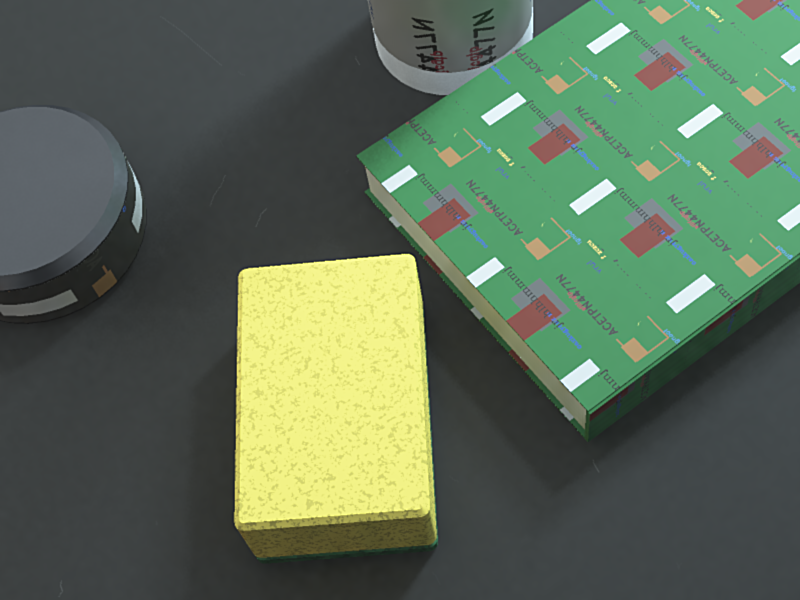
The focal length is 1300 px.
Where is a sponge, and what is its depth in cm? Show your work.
Position in the image: (333, 411)
Edge pixels: (320, 262), (338, 557)
Span in pixels = √((338 - 320)² + (557 - 262)²) = 296 px
True span ≈ 10.3 cm
Distance from the camera = focal length × true span / span in pixels = 1300 × 10.3 / 296 = 45.2 cm
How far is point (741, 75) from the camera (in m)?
0.499
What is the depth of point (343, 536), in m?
0.430
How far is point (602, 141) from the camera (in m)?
0.491
